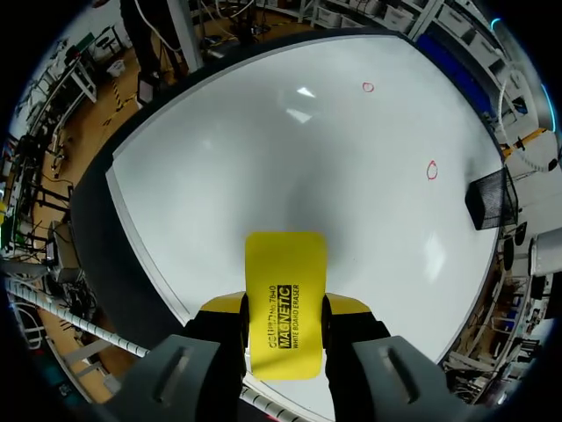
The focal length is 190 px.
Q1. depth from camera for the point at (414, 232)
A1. 18.4 cm

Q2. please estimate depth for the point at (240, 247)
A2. 16.6 cm

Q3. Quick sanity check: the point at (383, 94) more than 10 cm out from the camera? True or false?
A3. true

